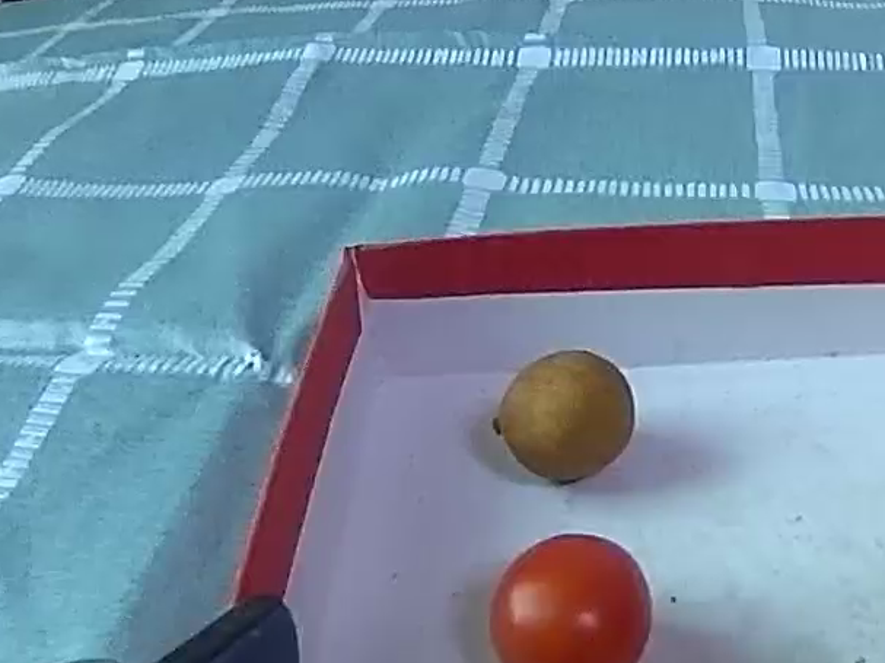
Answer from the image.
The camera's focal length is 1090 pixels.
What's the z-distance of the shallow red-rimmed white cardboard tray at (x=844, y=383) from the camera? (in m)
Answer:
~0.243 meters
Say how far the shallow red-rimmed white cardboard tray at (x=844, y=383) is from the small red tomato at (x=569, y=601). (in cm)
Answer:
~10.1 centimeters
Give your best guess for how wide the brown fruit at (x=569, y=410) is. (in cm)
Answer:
~2.6 centimeters
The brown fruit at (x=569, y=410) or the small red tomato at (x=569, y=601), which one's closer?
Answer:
The small red tomato
